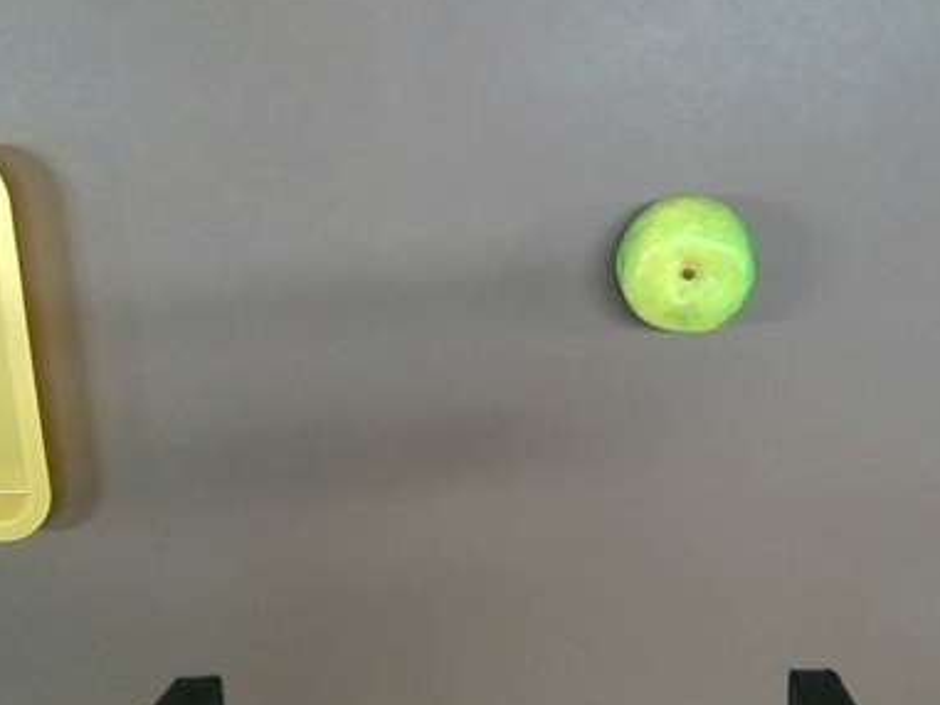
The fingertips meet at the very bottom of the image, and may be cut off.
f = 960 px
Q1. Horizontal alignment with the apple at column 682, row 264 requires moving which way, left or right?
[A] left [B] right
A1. B

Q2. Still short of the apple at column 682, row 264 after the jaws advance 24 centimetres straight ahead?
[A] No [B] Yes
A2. B

